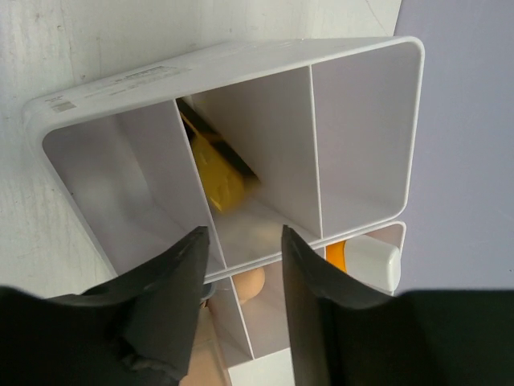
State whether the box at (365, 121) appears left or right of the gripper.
right
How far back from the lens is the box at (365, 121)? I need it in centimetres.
16.7cm
